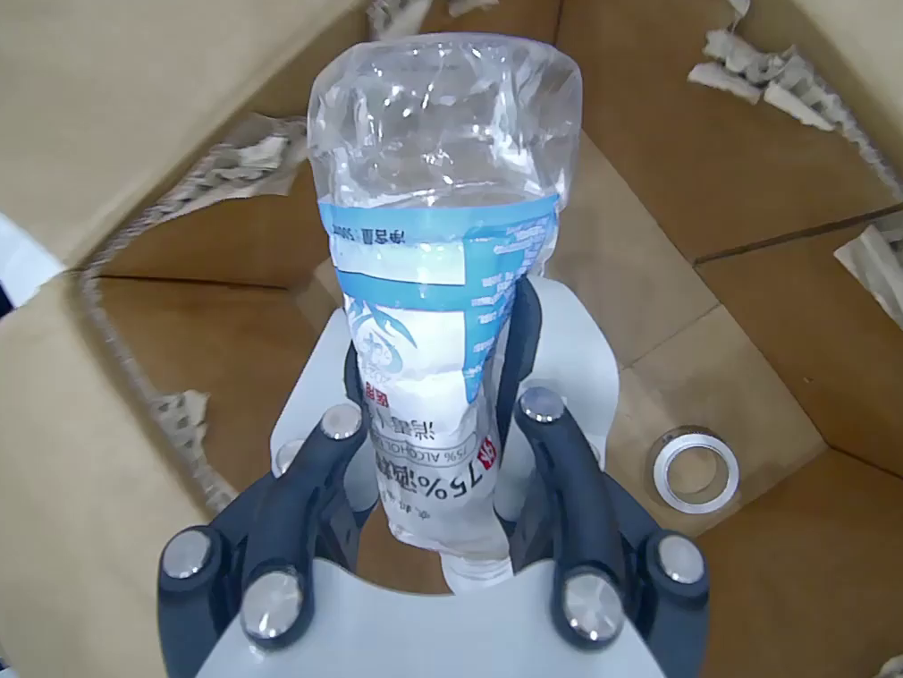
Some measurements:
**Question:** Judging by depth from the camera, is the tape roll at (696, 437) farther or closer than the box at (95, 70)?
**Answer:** farther

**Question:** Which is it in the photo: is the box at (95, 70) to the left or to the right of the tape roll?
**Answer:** left

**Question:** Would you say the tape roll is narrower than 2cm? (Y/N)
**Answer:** N

